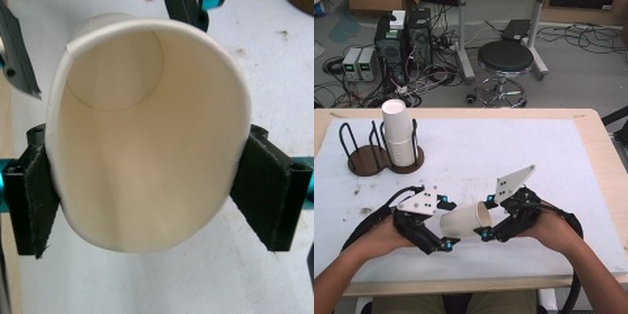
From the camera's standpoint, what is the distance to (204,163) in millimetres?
114

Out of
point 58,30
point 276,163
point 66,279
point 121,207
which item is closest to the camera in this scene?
point 276,163

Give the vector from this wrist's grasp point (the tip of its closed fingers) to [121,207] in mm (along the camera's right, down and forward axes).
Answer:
(-9, 14, 2)

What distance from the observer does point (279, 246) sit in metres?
0.089

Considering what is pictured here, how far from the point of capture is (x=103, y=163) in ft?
0.425

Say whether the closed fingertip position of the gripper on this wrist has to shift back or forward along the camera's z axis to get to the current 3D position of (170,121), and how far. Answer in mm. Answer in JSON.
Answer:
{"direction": "forward", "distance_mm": 22}

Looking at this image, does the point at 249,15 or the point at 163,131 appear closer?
the point at 163,131

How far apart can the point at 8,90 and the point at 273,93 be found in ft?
0.747

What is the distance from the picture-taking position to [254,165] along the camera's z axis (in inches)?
3.69

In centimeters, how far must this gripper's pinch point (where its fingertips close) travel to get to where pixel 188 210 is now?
2.3

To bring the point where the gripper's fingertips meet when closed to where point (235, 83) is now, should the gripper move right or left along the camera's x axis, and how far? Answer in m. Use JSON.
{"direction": "right", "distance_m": 0.028}

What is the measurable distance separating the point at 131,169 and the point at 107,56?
54 millimetres

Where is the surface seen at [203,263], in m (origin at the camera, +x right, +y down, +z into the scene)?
(0.029, 0.068, 0.187)

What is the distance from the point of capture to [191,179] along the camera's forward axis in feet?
0.393

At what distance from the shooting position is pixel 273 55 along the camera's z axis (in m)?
0.270

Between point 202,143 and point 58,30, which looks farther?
point 58,30

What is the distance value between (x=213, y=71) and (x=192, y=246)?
0.132 metres

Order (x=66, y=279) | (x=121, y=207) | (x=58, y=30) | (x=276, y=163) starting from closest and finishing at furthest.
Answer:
(x=276, y=163), (x=121, y=207), (x=66, y=279), (x=58, y=30)

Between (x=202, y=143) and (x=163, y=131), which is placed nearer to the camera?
(x=202, y=143)

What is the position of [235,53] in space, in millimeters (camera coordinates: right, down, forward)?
(70, -95, 269)

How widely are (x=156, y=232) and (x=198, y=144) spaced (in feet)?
0.126

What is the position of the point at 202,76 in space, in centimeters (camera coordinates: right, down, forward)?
(1.5, -2.7, 9.8)

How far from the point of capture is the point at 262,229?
92 millimetres

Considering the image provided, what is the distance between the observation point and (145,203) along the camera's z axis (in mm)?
120

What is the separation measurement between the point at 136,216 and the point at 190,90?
53 millimetres

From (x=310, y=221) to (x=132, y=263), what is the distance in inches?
4.85

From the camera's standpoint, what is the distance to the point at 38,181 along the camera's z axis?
3.00 inches
